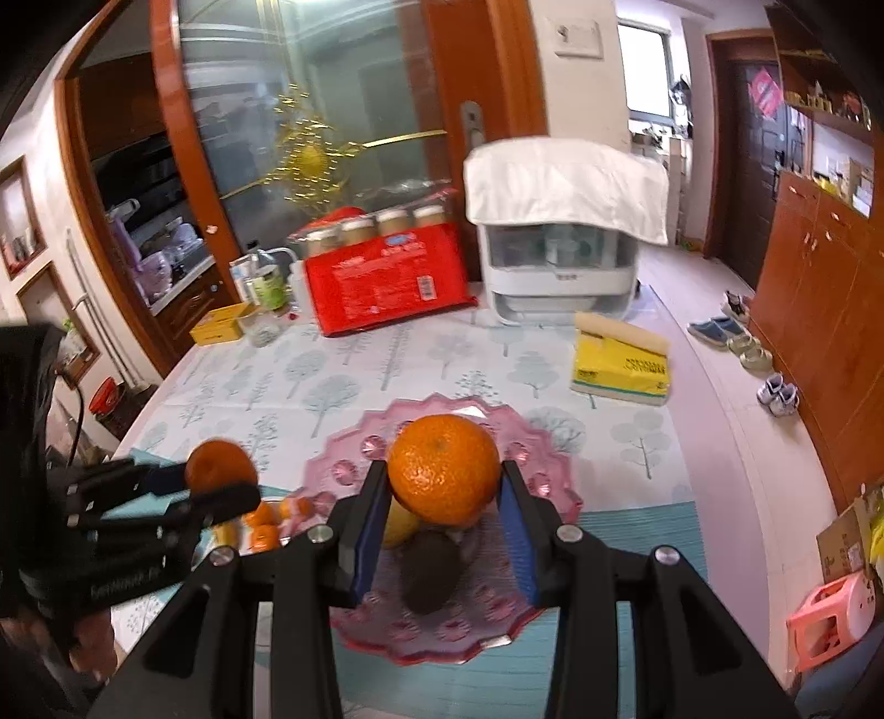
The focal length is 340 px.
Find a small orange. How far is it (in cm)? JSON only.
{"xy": [443, 463], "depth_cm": 10.3}
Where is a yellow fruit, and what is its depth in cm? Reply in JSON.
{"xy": [403, 522], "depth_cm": 28.1}
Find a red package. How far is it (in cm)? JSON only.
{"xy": [379, 280], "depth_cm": 56.8}
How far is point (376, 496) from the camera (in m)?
0.098
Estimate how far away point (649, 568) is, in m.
0.065
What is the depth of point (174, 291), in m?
1.227
